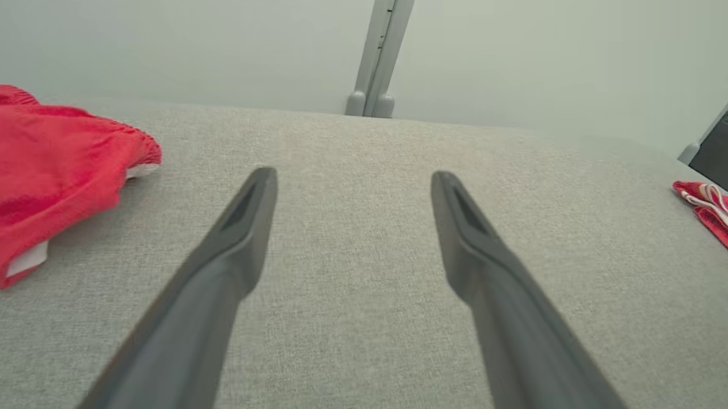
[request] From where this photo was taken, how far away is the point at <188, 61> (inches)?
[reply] The point at <188, 61> sits about 27.3 inches away.
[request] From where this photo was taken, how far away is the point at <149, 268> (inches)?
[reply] The point at <149, 268> sits about 9.5 inches away.
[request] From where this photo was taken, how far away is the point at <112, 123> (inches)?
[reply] The point at <112, 123> sits about 10.2 inches away.
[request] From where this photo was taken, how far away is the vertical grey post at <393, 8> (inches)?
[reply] The vertical grey post at <393, 8> sits about 28.9 inches away.
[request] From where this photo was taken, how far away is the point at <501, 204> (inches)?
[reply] The point at <501, 204> sits about 15.1 inches away.
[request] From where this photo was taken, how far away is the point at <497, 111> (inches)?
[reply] The point at <497, 111> sits about 38.0 inches away.
